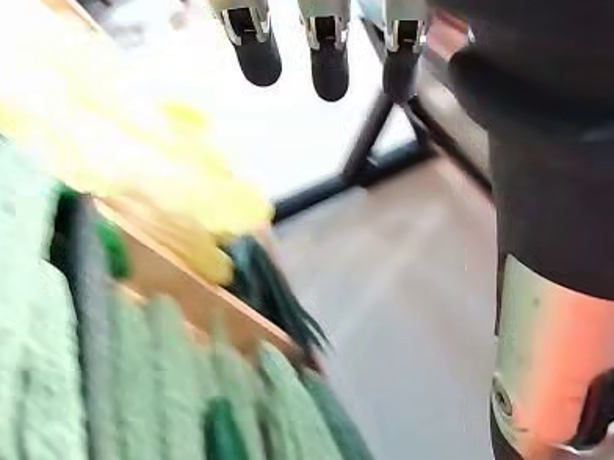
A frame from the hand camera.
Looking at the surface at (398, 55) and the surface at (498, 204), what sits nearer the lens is the surface at (498, 204).
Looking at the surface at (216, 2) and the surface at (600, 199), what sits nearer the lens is the surface at (600, 199).
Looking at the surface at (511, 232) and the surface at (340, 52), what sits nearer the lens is the surface at (511, 232).
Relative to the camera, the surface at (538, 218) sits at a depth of 6 centimeters.
